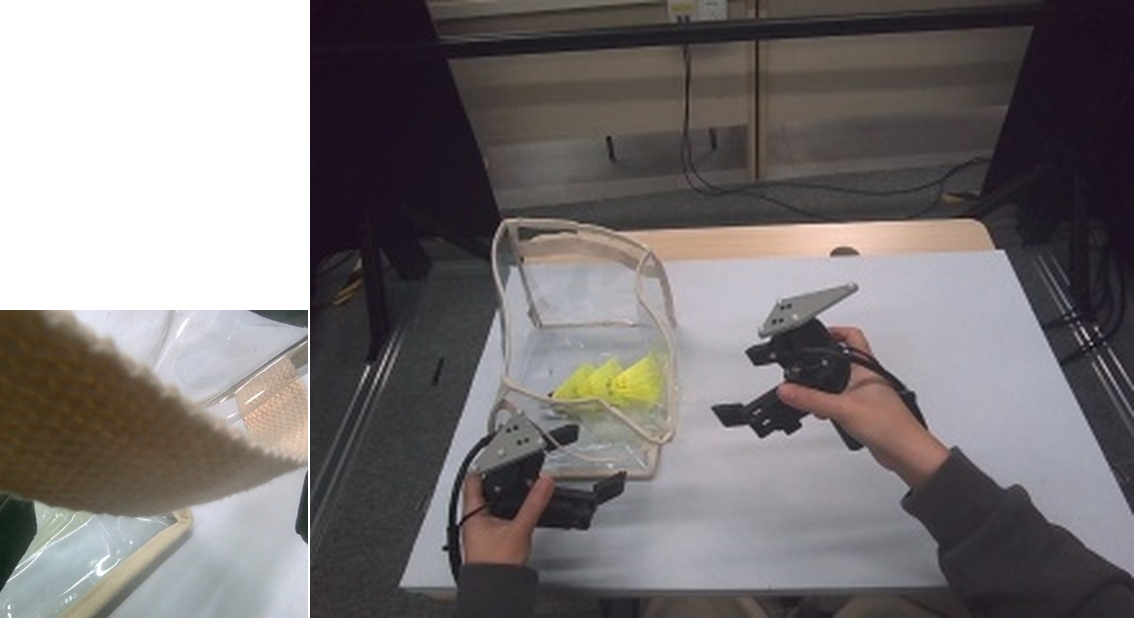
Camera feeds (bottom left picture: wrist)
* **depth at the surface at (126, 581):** 13 centimeters
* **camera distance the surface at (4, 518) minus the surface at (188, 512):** -11 centimeters
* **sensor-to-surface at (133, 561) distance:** 14 centimeters
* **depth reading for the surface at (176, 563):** 16 centimeters
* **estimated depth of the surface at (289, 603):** 15 centimeters
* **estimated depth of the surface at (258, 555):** 17 centimeters
